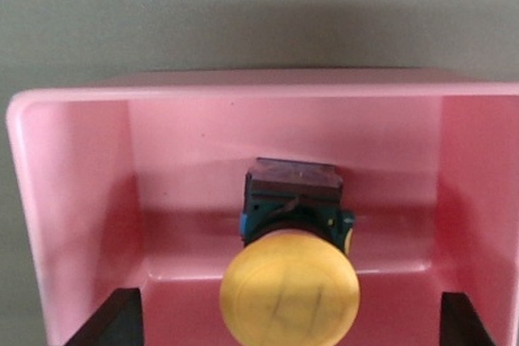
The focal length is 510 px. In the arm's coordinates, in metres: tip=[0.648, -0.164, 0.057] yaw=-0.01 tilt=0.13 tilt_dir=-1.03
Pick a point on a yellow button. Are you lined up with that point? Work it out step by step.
Yellow button: at (288, 299)
Going straight down, the gripper lands at: (296, 304)
Error right in the image ≈ -0.002 m
Error up in the image ≈ 0.016 m
Image right, in the arm's axes = (cos(yaw), sin(yaw)) = (cos(-0.01), sin(-0.01)) = (1.000, -0.010)
Image up, in the arm's axes = (-sin(yaw), cos(yaw)) = (0.010, 1.000)
Move = error right * image right + error up * image up = -0.002 * (1.000, -0.010) + 0.016 * (0.010, 1.000) = (-0.002, 0.016) m
Target = tip + move = (0.648, -0.164) + (-0.002, 0.016) = (0.646, -0.148) m
Distance to move = sqrt((-0.002)^2 + 0.016^2) = 0.016 m
Lined up (within 0.02 m)? 0.016 < 0.02, so yes
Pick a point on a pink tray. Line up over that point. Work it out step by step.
Pink tray: at (70, 197)
Going straight down, the gripper lands at: (296, 304)
Error right in the image ≈ -0.068 m
Error up in the image ≈ 0.037 m
Image right, in the arm's axes = (cos(yaw), sin(yaw)) = (cos(-0.01), sin(-0.01)) = (1.000, -0.010)
Image up, in the arm's axes = (-sin(yaw), cos(yaw)) = (0.010, 1.000)
Move = error right * image right + error up * image up = -0.068 * (1.000, -0.010) + 0.037 * (0.010, 1.000) = (-0.068, 0.038) m
Target = tip + move = (0.648, -0.164) + (-0.068, 0.038) = (0.580, -0.126) m
Distance to move = sqrt((-0.068)^2 + 0.038^2) = 0.078 m
Lined up before moving (within 0.02 m)? 0.078 >= 0.02, so no
